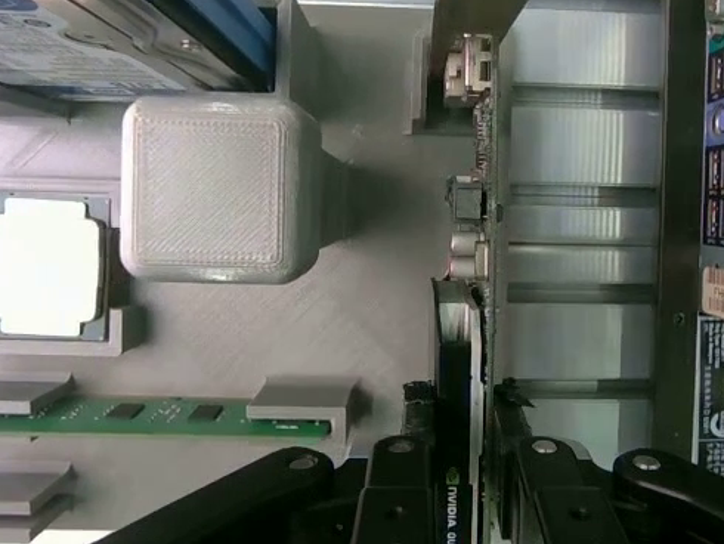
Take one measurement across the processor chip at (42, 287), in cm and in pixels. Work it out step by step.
True size: about 5.0 cm
Opposite edges: (42, 200), (42, 336)
Apparent size = 336 - 200 = 136 px
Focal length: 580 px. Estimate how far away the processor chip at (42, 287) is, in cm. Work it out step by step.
Distance = focal length * true size / apparent size = 580 * 5.0 / 136 = 21.3 cm
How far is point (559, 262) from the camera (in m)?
0.238
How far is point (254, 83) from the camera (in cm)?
18.5
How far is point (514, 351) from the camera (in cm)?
23.8
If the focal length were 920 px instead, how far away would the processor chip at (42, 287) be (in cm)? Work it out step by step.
Distance = focal length * true size / apparent size = 920 * 5.0 / 136 = 33.8 cm
